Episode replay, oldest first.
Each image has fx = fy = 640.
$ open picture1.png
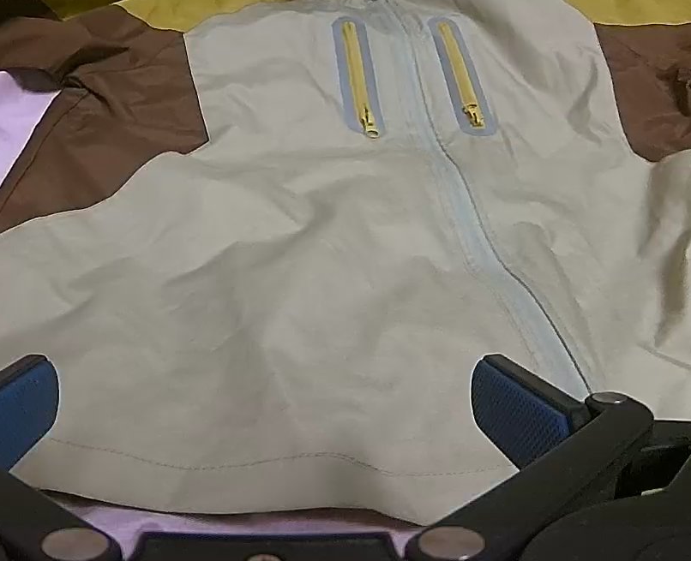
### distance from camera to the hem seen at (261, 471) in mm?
209

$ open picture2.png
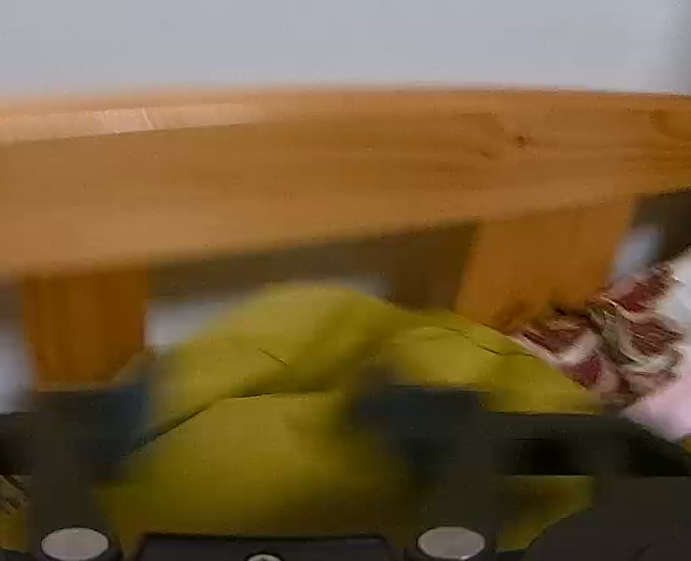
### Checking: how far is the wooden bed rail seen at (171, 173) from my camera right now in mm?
206

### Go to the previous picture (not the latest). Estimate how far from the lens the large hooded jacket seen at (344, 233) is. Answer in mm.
350

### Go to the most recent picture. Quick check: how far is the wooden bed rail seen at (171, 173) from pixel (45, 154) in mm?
43

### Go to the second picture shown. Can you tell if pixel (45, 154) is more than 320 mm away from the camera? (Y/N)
N.

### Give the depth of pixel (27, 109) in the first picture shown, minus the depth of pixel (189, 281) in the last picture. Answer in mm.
149

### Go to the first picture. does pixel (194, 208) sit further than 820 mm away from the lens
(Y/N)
N.

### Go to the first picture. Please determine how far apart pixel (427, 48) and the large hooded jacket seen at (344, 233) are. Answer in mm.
285

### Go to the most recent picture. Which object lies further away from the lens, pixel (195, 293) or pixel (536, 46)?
pixel (536, 46)

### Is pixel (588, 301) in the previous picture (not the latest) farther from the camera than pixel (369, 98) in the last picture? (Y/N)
Y.

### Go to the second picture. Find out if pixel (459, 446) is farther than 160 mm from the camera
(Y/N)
N.

